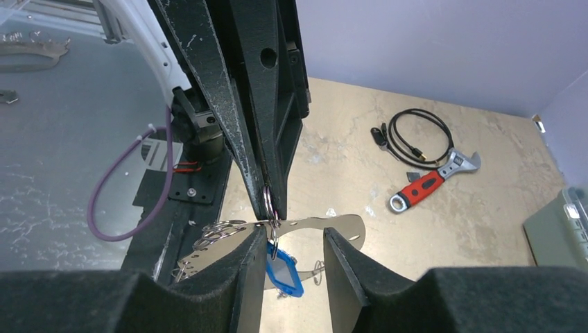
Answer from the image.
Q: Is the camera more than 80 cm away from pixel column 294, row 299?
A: no
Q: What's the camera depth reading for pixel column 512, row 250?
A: about 53.2 cm
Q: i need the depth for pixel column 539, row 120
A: about 77.3 cm
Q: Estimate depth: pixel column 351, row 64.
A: about 69.5 cm
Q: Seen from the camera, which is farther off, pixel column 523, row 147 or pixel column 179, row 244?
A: pixel column 523, row 147
